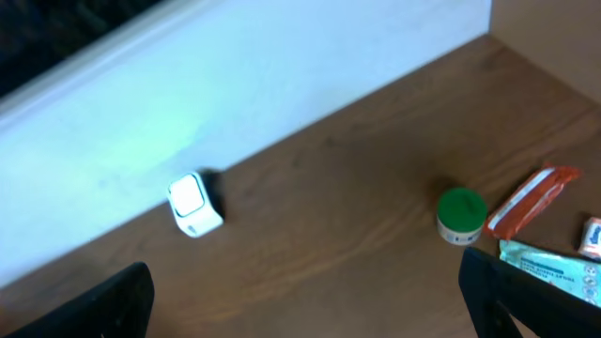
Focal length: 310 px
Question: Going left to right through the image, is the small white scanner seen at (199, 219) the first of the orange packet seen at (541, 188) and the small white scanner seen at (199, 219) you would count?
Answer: Yes

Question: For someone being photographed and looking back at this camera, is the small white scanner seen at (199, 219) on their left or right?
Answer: Right

